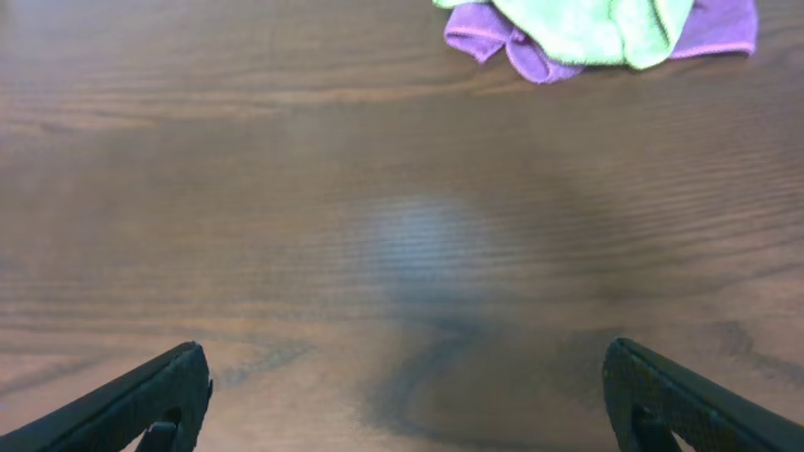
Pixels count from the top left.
For the TCP to reach the green towel located at x=591, y=32, what translation is needed in the TCP frame in m? No need to be exact. Number only. Count right and up and forward as positive. [0.13, 0.08, 0.23]
Tell me whether the hand should shift up or down, as the wrist camera sees it, to point at the cloth located at x=721, y=26. up
How much does the wrist need to advance for the fingertips to be even with the cloth located at x=721, y=26 in m? No need to be exact. Number only. 0.26
Does reaching the cloth located at x=721, y=26 mean moving the hand left or right? right
